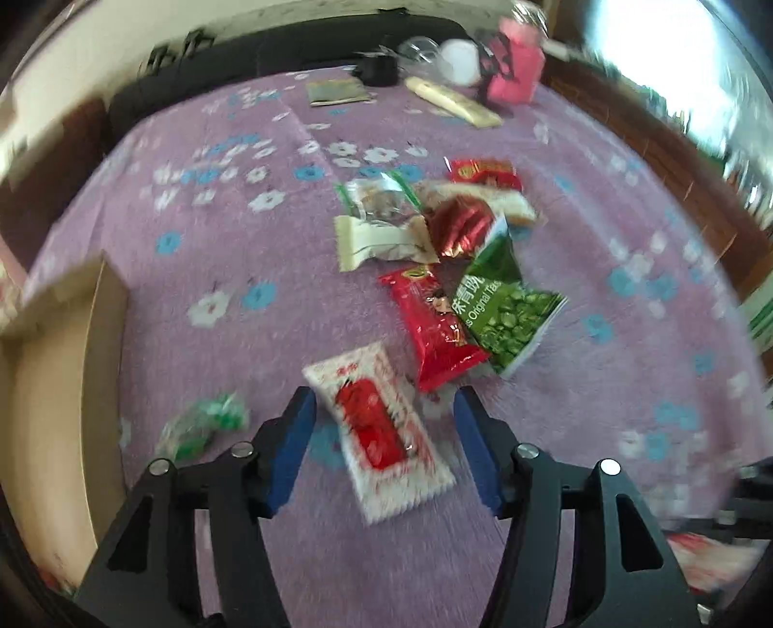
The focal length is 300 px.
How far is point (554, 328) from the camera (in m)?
0.146
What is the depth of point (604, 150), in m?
0.266
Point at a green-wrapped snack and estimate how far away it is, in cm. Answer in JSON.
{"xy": [206, 423], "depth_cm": 10.2}
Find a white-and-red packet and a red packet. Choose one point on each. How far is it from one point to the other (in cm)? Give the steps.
White-and-red packet: pixel (379, 433), depth: about 11.7 cm
Red packet: pixel (434, 333), depth: about 12.7 cm
Difference in the image plane: about 4.7 cm
Depth difference = 12.7 - 11.7 = 1.0 cm
Straight-line distance = sqrt(difference in the image plane^2 + depth difference^2) = sqrt(4.7^2 + 1.0^2) = 4.8 cm
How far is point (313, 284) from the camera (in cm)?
15.5
